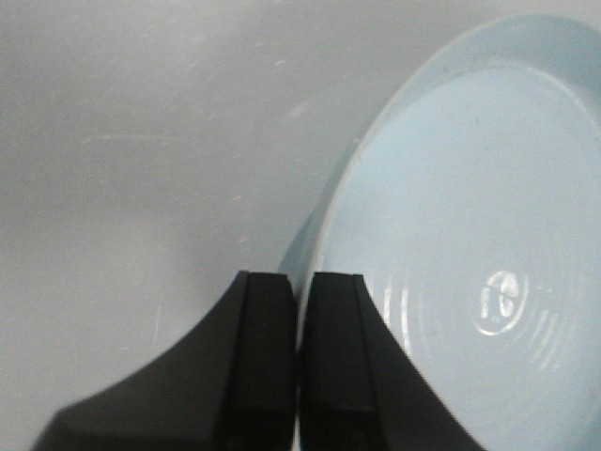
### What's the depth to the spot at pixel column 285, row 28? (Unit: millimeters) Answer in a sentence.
The spot at pixel column 285, row 28 appears at a camera distance of 173 millimeters.

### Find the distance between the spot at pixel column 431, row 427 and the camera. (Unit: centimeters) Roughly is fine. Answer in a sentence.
The spot at pixel column 431, row 427 sits 7 centimeters from the camera.

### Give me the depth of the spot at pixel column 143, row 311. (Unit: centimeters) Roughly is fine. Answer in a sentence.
The spot at pixel column 143, row 311 has a depth from the camera of 17 centimeters.

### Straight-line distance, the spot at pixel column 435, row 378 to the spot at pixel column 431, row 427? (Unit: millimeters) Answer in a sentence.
As the crow flies, the spot at pixel column 435, row 378 to the spot at pixel column 431, row 427 is 104 millimeters.

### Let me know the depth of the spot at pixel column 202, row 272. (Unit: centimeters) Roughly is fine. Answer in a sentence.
Relative to the camera, the spot at pixel column 202, row 272 sits at a depth of 17 centimeters.

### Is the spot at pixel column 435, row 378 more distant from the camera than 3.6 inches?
Yes

